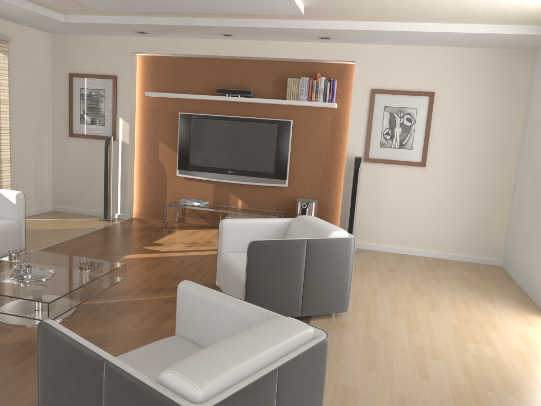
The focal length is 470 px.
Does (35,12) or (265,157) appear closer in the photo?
(35,12)

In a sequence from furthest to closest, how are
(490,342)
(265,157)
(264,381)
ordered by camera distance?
(265,157) → (490,342) → (264,381)

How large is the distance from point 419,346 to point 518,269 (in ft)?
7.62

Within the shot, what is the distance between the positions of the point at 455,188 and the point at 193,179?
3468 millimetres

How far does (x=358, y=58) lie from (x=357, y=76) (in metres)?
0.21

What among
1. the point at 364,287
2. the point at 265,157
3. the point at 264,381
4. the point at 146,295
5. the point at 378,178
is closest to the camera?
the point at 264,381

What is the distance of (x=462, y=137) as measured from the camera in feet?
18.2

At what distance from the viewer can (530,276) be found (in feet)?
15.2

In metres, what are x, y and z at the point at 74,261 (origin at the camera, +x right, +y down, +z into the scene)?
(-1.55, 0.46, 3.71)

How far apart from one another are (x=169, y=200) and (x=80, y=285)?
363 centimetres

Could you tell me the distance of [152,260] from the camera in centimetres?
488

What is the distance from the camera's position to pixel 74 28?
19.6ft

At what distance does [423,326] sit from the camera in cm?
368

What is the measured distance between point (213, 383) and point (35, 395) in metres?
1.53

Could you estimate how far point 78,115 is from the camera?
6.63 m

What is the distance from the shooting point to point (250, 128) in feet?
20.5

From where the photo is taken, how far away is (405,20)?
469cm

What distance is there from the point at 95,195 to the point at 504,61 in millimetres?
5592

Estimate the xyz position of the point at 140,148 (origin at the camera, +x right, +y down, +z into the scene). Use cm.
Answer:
(-187, -79, 676)

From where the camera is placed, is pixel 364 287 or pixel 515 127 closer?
pixel 364 287

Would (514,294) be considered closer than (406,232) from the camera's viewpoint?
Yes

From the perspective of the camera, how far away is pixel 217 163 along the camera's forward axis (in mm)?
6436

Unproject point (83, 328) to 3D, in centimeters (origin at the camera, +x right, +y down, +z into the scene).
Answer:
(-129, 86, 324)
